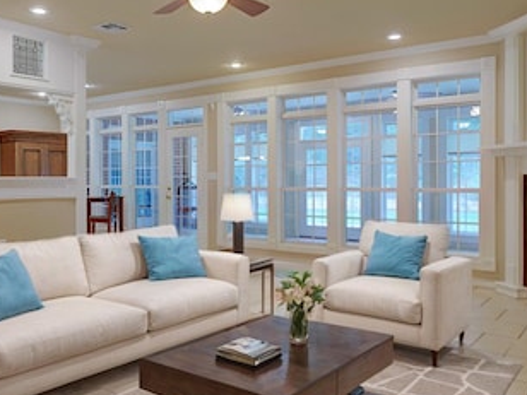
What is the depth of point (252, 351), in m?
2.510
